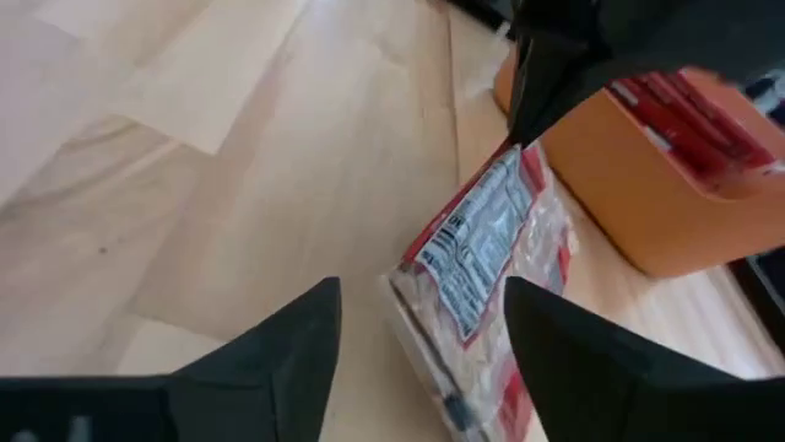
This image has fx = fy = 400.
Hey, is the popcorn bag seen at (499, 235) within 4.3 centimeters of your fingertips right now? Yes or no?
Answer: No.
